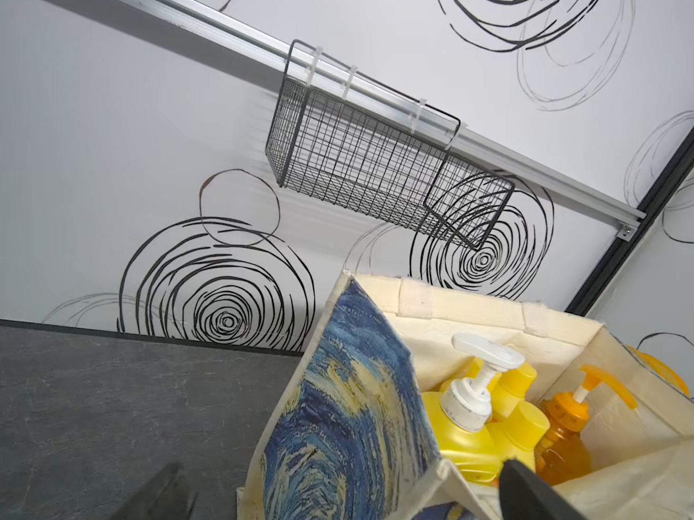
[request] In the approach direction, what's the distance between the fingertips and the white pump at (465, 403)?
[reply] Something like 13.3 centimeters.
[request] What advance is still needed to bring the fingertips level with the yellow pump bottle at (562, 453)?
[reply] Around 18.0 centimeters forward.
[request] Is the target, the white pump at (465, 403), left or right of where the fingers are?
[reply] It's right for the white pump at (465, 403).
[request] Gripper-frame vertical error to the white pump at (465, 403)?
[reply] Shift 11.7 centimeters down.
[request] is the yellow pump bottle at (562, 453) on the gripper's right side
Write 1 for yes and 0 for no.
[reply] 1
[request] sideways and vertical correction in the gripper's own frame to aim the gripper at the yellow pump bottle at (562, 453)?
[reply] Move 22.8 centimeters right and 23.2 centimeters down.
